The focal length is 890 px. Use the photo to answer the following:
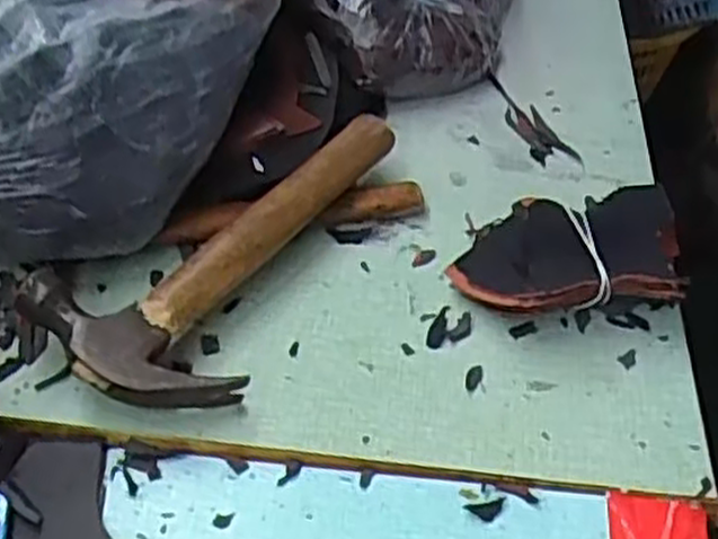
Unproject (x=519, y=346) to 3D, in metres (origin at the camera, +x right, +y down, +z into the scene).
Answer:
(0.098, 0.047, 0.549)

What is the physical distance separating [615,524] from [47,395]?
1.044 ft

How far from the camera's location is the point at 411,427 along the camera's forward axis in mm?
504

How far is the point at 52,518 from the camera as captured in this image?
0.46 meters

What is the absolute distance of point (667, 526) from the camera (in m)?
0.47

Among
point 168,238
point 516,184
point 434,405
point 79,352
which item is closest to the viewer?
point 79,352

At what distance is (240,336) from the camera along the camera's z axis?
0.54 meters

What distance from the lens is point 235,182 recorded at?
57.7 cm

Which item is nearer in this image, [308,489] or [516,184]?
[308,489]

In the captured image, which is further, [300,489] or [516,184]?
[516,184]

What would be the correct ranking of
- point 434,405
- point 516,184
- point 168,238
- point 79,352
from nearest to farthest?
point 79,352 < point 434,405 < point 168,238 < point 516,184

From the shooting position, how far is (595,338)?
1.832ft

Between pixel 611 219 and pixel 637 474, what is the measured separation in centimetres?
17.4

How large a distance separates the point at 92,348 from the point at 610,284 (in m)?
0.30

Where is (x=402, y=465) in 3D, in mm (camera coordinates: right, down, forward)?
(24, 107, 490)

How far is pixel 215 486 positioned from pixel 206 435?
0.090 feet

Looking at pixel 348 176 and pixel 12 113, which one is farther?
pixel 348 176

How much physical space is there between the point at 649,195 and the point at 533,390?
0.532 feet

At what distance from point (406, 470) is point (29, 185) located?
259mm

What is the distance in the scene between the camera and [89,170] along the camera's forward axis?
1.632 feet

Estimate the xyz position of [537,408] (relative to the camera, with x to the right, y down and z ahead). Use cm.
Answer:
(10.4, 8.1, 52.0)

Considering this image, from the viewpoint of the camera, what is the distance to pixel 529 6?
793mm

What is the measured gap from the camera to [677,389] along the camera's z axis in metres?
0.54
